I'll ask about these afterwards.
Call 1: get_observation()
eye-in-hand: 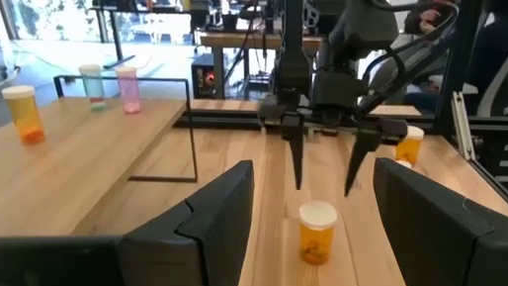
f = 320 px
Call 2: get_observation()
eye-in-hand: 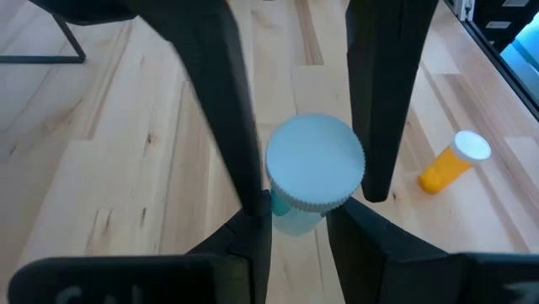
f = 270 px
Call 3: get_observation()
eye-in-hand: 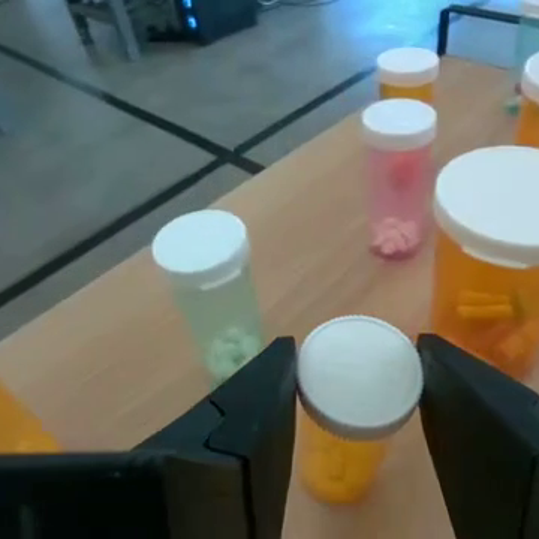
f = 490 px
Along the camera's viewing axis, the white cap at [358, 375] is 0.101 meters out.
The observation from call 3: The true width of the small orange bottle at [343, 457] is 0.022 meters.
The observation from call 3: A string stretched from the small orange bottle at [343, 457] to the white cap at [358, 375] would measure 0.031 meters.
